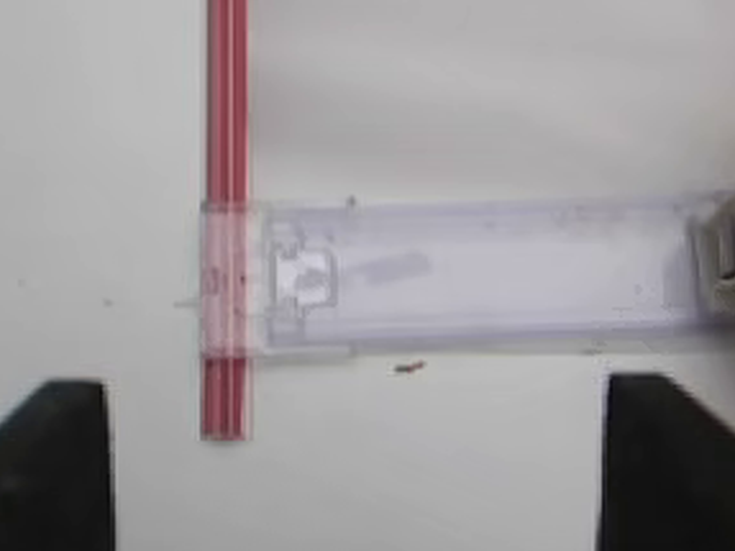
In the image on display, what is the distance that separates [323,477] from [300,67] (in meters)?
0.103

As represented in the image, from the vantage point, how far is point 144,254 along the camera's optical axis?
311 mm

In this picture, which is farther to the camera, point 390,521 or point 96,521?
point 390,521

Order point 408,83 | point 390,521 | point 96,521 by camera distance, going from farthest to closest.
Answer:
point 408,83, point 390,521, point 96,521

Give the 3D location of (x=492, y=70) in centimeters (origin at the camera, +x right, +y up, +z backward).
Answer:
(3.2, 5.3, -32.0)

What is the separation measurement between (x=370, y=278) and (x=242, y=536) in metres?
0.068

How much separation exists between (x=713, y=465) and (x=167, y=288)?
22.4cm

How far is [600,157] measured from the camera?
1.031 feet

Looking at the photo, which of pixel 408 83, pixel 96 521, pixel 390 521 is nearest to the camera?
pixel 96 521

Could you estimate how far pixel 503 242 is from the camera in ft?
1.017

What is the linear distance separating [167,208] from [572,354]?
0.347ft

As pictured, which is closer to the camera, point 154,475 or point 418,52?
point 154,475

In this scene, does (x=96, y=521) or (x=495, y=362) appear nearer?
(x=96, y=521)

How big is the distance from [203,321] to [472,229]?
0.229 ft

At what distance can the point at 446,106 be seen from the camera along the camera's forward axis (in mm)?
318

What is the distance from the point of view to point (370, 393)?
30.3cm

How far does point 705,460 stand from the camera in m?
0.099

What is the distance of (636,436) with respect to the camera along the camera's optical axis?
0.351 ft

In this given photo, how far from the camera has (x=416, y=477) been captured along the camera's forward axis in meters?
0.299

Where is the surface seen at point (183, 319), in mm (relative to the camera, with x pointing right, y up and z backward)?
(-45, -11, -308)

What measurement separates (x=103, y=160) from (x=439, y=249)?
88 millimetres

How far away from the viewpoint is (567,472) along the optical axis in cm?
29.9

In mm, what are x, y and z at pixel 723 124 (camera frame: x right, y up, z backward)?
(90, 38, -316)
